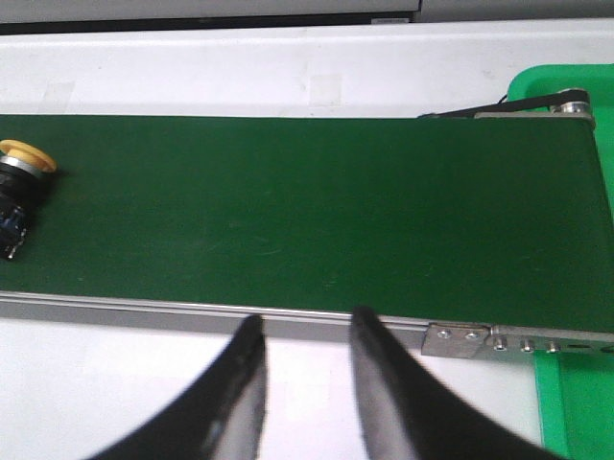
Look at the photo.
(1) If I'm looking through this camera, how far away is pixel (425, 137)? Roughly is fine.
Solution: ~34 cm.
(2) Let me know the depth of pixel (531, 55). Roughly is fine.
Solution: ~46 cm.
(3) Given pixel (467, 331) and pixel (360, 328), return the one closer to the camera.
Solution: Pixel (360, 328).
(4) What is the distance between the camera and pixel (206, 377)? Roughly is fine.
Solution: ~8 cm.
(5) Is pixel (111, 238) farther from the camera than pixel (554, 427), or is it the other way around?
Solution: Pixel (111, 238).
